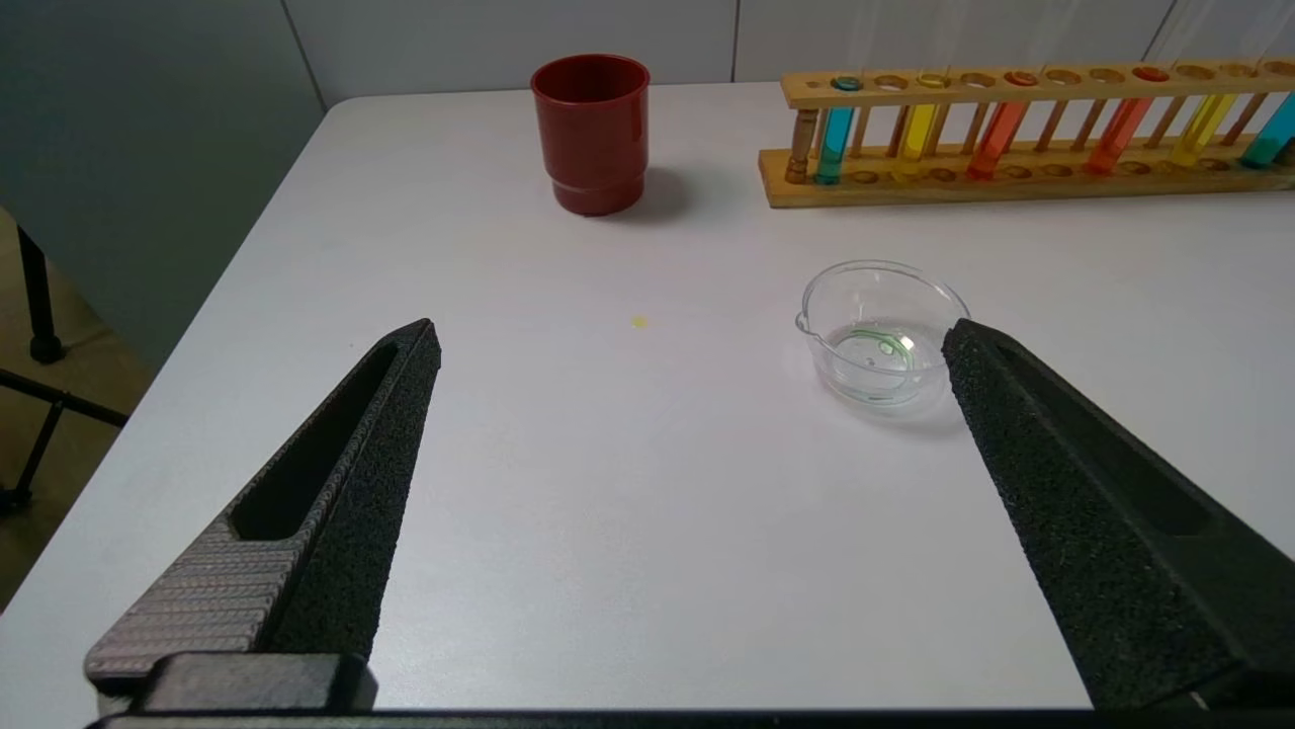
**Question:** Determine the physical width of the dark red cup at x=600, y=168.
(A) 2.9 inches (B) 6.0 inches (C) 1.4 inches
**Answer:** A

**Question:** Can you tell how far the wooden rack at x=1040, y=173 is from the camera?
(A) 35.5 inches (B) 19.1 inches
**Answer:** B

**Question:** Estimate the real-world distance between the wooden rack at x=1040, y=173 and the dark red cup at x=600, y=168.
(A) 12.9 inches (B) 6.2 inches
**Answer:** A

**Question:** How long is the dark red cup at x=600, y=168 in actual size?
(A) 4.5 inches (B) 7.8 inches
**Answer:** A

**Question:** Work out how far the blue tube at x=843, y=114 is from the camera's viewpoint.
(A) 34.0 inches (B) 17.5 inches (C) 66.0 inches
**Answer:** B

